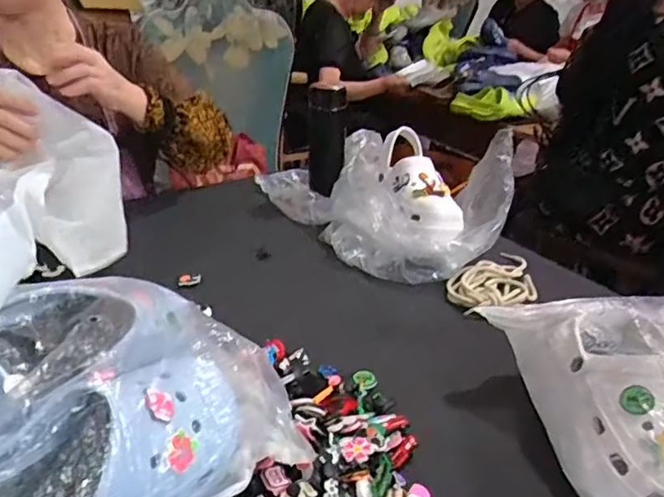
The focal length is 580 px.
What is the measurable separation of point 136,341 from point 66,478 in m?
0.112

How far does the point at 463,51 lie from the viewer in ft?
8.578

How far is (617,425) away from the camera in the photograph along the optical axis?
44.7 cm

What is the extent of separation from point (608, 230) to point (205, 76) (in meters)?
1.170

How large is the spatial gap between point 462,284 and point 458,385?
182mm

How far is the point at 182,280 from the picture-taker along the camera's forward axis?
29.89 inches

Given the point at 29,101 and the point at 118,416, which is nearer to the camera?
the point at 118,416

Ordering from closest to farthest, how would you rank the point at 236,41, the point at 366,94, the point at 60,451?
the point at 60,451 → the point at 236,41 → the point at 366,94

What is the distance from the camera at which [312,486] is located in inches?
17.90

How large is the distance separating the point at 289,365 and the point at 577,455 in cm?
27.8

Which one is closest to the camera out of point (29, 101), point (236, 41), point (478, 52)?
point (29, 101)

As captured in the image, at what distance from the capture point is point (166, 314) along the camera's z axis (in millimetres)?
512

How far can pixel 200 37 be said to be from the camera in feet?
4.689

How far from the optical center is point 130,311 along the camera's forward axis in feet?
1.449

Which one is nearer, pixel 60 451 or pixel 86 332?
pixel 60 451

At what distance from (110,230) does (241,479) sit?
1.473 feet

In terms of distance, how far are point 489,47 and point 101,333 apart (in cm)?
247.6

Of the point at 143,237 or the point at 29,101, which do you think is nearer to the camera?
the point at 29,101

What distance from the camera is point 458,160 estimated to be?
2.464 m

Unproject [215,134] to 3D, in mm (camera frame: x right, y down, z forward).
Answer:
(-199, -197, 999)

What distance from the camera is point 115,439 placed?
0.353 m

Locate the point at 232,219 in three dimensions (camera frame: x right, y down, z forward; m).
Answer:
(-0.164, -0.048, 0.964)

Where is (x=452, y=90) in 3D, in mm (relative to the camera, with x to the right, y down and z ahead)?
(465, -613, 2222)
